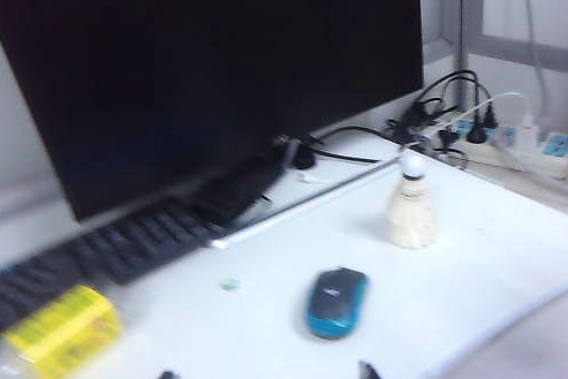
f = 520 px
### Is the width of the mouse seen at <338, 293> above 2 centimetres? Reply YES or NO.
YES

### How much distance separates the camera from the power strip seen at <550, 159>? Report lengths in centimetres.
82.0

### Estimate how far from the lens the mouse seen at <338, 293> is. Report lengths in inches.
20.4

